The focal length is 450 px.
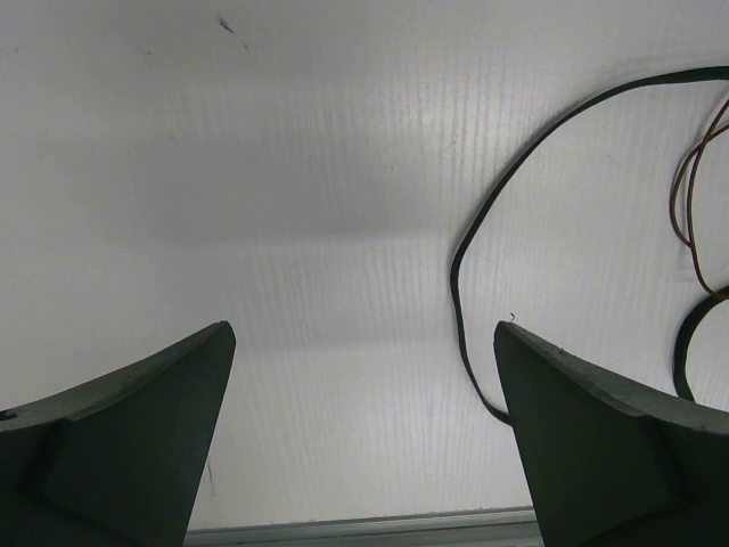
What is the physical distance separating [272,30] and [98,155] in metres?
0.093

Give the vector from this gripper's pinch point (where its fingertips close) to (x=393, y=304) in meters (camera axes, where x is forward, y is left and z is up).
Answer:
(0.076, -0.023, 0.009)

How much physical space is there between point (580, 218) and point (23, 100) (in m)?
0.252

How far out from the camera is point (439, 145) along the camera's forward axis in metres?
0.197

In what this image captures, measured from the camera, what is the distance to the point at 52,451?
0.222ft

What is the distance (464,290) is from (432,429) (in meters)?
0.086

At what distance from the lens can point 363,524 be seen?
283 millimetres

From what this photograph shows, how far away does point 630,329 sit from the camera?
232 millimetres

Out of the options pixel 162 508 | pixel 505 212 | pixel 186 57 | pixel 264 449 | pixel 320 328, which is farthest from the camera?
pixel 264 449

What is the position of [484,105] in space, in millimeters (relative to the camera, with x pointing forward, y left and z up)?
(191, -58, 80)

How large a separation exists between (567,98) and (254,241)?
0.155m

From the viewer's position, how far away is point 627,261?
218 mm

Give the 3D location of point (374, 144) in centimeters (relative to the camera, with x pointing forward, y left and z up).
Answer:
(19.7, -1.0, 6.4)

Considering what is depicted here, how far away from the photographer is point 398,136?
0.195 m

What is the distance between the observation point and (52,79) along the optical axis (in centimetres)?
18.5

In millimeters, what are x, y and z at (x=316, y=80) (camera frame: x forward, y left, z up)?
(187, 15, 88)

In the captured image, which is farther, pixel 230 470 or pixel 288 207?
pixel 230 470

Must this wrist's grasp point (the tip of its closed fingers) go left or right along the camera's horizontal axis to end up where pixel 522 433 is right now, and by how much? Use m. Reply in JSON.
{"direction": "right", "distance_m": 0.050}

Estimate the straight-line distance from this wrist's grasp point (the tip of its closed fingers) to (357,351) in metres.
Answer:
0.087

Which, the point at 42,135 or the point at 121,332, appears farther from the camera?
the point at 121,332

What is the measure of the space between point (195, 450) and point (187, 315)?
0.380ft

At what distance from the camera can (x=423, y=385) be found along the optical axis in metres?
0.244

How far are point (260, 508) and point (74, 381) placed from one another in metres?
0.130

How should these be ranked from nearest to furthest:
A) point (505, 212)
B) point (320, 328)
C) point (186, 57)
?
point (186, 57)
point (505, 212)
point (320, 328)

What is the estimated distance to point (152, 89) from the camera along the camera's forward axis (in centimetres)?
18.7

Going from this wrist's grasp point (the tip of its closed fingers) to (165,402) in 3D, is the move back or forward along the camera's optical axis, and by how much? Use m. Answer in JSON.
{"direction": "back", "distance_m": 0.046}

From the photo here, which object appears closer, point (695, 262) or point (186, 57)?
point (186, 57)
